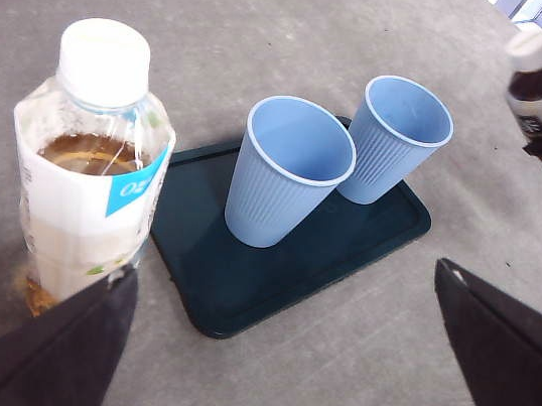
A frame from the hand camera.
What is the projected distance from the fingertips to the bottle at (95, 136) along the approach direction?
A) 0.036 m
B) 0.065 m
B) 0.065 m

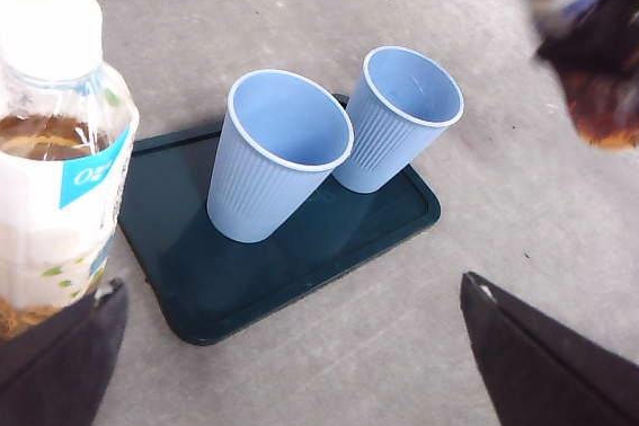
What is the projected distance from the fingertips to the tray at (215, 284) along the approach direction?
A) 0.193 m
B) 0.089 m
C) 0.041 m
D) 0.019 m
A) 0.193 m

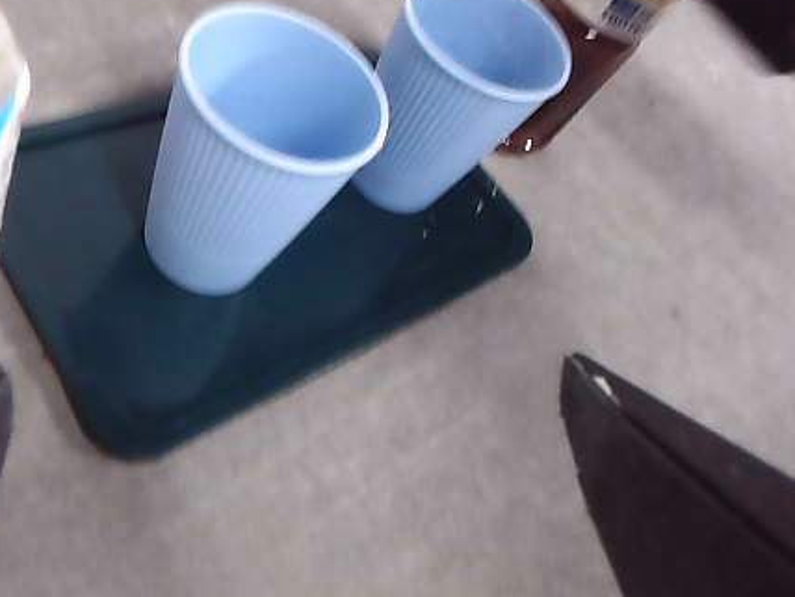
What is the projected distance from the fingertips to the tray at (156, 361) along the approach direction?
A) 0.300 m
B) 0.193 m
B) 0.193 m

